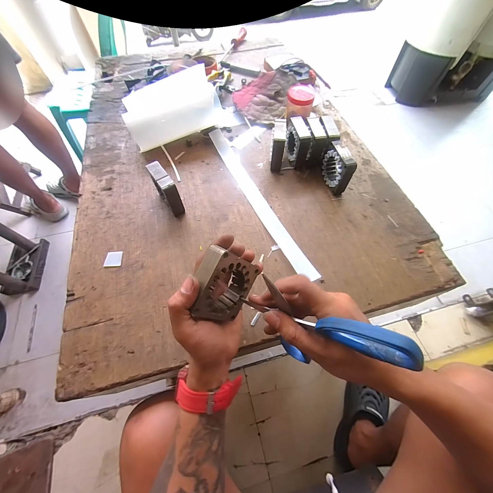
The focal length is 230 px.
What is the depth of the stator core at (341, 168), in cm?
44.0
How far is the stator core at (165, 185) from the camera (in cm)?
41.3
